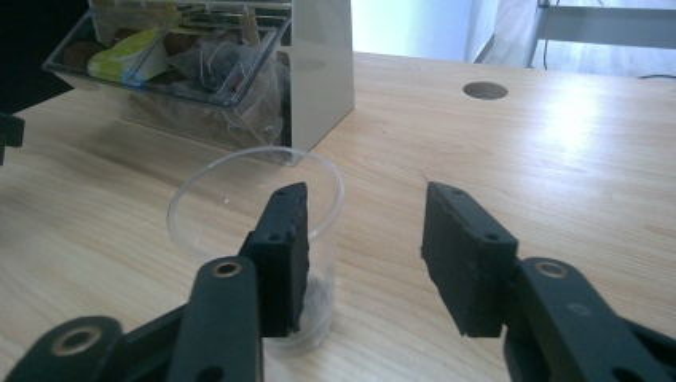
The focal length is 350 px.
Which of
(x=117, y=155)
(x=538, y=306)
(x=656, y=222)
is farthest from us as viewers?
(x=117, y=155)

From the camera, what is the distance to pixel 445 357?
17.7 centimetres

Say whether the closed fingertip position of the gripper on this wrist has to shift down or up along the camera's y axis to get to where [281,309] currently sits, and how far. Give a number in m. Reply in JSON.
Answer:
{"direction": "down", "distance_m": 0.020}

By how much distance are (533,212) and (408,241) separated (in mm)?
95

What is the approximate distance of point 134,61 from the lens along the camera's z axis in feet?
1.017

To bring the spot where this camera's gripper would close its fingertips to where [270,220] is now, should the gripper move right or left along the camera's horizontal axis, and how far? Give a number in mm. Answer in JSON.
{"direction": "left", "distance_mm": 25}

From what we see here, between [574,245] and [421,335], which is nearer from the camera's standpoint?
[421,335]

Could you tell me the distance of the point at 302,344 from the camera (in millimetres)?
178

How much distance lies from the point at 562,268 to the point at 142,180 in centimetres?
33.3

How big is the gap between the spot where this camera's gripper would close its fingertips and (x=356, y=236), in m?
0.135

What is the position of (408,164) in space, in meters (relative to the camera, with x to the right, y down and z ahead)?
(0.063, -0.023, 0.306)

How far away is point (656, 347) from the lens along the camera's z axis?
0.058m

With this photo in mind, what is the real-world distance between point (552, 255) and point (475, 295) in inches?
7.09

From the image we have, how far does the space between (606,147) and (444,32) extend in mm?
1609

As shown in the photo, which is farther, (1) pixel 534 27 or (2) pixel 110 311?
(1) pixel 534 27

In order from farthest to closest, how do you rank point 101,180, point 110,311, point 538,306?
point 101,180 → point 110,311 → point 538,306

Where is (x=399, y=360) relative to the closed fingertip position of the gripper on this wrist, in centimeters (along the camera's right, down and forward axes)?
(2.3, 8.1, 6.5)

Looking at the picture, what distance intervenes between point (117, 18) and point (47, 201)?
0.216 metres

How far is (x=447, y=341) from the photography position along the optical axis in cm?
18.3

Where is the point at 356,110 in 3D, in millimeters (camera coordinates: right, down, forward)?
(21, -90, 390)

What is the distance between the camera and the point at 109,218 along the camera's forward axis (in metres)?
0.278

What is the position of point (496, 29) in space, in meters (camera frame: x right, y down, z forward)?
(1.163, -1.179, 2.514)

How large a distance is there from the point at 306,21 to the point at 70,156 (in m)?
0.285

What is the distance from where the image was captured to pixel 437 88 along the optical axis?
421 millimetres

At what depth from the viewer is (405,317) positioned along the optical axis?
195mm

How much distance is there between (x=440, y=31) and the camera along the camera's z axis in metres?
1.705

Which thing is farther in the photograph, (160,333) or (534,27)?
(534,27)
